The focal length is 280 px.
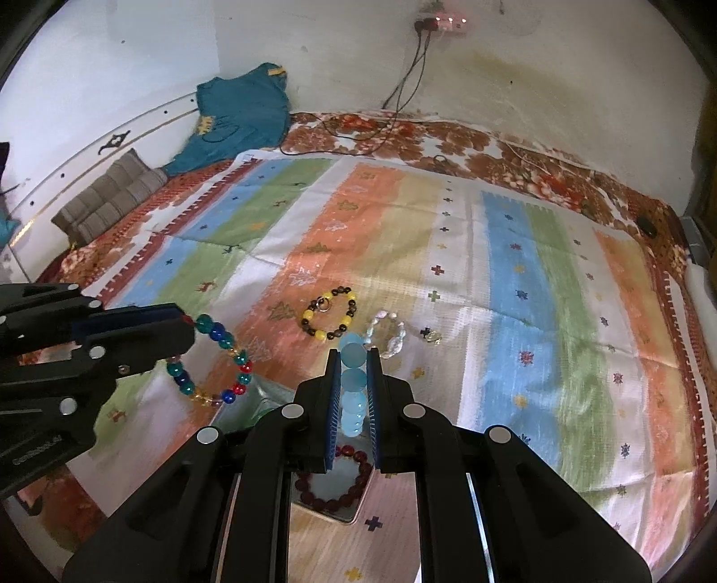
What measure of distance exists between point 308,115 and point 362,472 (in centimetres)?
109.8

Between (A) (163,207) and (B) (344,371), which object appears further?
(A) (163,207)

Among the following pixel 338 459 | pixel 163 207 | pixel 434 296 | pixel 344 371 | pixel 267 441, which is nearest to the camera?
pixel 267 441

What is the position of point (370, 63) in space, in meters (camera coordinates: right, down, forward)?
(0.046, -0.805, 0.716)

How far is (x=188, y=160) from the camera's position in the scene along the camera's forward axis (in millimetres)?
710

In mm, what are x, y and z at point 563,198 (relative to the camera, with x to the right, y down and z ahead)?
(590, -271, 591)

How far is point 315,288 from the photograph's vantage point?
38.7 cm

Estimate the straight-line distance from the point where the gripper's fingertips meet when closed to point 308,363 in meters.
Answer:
0.20

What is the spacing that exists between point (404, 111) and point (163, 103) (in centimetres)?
94.9

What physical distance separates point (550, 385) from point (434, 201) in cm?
42.1

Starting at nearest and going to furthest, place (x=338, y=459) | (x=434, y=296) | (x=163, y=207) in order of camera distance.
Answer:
(x=338, y=459)
(x=434, y=296)
(x=163, y=207)

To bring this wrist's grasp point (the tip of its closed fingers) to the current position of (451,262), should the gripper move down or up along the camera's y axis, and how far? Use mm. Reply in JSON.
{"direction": "up", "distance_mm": 85}

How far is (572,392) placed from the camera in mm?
263

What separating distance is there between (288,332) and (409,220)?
30.1cm

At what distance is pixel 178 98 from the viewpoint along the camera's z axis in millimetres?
732

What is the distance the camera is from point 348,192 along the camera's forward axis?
0.56 metres

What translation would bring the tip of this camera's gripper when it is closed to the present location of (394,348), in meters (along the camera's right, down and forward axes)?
(0.042, 0.028, 0.191)

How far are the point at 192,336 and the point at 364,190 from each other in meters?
0.52

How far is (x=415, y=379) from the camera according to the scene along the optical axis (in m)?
0.29

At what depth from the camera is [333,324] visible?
1.144ft

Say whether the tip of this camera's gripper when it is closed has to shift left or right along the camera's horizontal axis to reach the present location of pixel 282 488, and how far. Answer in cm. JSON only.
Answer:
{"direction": "left", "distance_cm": 2.0}

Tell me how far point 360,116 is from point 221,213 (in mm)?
649

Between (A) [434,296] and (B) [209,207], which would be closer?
(A) [434,296]

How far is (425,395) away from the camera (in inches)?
10.95

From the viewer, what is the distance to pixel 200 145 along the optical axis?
0.72 meters

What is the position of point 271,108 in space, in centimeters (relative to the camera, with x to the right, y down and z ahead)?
(-31.8, -68.3, 82.1)

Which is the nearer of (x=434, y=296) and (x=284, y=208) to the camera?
(x=434, y=296)
